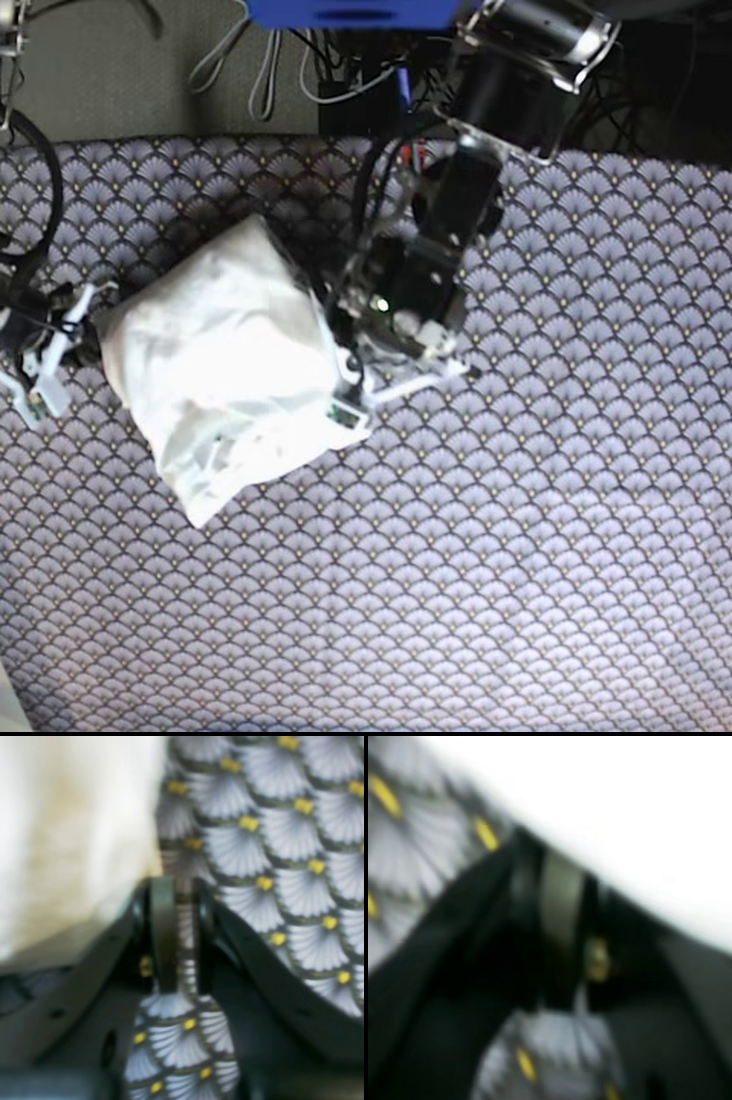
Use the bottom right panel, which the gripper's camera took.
Compared with the spot at x=682, y=963, is the spot at x=556, y=1086 farther from the camera? Yes or no?
yes
Compared with the spot at x=461, y=809, is the spot at x=684, y=974 farther from the camera? Yes or no?
no
Compared with the spot at x=403, y=899, is the spot at x=552, y=915 farther from the camera? Yes or no?
no
the depth at the spot at x=383, y=738?
About 10.6cm from the camera.
